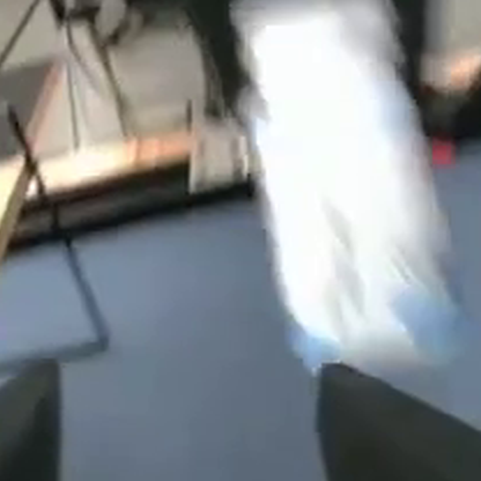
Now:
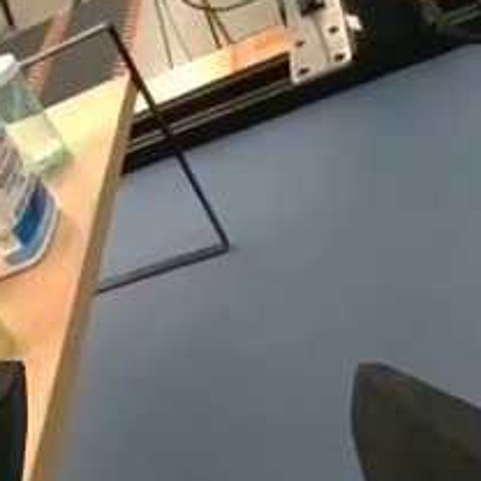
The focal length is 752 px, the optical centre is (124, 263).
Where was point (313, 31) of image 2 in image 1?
[215, 140]
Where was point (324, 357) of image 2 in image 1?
[191, 477]
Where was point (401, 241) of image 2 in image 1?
[278, 362]
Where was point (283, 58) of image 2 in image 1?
[183, 163]
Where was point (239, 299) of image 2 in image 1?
[112, 404]
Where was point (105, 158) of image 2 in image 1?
out of view
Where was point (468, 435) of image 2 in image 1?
on the gripper
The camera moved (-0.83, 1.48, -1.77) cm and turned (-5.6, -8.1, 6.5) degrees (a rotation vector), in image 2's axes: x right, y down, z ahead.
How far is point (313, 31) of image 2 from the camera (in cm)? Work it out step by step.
Match in image 1: (215, 140)
Lens distortion: small
Corrected for the turn = (215, 140) rotated by (5.6, 8.1, -6.5) degrees = (309, 42)
Shift in y = 42 - 31 = 11 px
Pixels from centre = 42 - 263 = -221 px
Depth = (focal length · move down - pixels from centre · move ahead) / shift = (752 · 1.48 - (-221) · (-1.77)) / 11 = (1112.96 - 391.17) / 11 = 721.79 / 11 = 65.6 cm
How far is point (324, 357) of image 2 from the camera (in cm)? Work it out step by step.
Match in image 1: (191, 477)
Lens distortion: small
Corrected for the turn = (191, 477) rotated by (5.6, 8.1, -6.5) degrees = (317, 389)
Shift in y = 389 - 357 = 32 px
Pixels from centre = 389 - 263 = 126 px
Depth = (focal length · move down - pixels from centre · move ahead) / shift = (752 · 1.48 - 126 · (-1.77)) / 32 = (1112.96 - (-223.02)) / 32 = 1335.98 / 32 = 41.7 cm
